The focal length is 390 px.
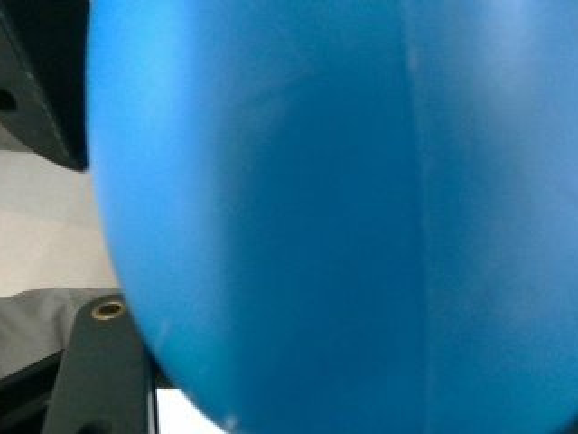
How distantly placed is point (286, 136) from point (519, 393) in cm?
5.2

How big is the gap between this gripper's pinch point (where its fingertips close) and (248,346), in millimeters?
59

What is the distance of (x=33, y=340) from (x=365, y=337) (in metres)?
0.42

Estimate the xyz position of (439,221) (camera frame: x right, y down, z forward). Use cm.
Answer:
(2.0, 0.1, 5.2)

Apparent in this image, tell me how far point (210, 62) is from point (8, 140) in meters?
1.57

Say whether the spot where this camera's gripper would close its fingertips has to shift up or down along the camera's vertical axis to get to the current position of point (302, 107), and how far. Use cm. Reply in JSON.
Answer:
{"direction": "up", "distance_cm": 2.0}

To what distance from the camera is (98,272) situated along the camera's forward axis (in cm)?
102.1

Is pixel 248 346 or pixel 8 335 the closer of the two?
pixel 248 346

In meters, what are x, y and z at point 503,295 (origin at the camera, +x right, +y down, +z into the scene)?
(0.030, 0.011, 0.056)

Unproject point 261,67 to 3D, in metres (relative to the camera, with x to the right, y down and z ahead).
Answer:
(-0.004, -0.018, 0.048)

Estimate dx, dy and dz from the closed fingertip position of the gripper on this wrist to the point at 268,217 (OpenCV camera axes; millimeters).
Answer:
(-8, -6, -61)

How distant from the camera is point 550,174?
2.11 inches

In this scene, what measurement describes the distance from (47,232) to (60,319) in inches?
33.16

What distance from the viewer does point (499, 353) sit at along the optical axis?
0.06 m

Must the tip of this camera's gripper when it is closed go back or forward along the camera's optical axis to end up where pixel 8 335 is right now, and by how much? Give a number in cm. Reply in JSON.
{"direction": "forward", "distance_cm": 25.7}

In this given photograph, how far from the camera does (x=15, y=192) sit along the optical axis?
46.10 inches

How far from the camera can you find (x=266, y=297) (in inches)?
2.13

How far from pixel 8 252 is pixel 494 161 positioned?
50.87 inches

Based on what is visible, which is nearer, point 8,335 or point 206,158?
point 206,158

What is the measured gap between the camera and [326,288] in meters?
0.05

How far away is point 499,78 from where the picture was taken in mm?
51

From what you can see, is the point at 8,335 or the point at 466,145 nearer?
the point at 466,145

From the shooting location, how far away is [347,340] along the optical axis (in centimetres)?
5.5

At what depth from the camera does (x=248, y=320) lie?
0.182ft
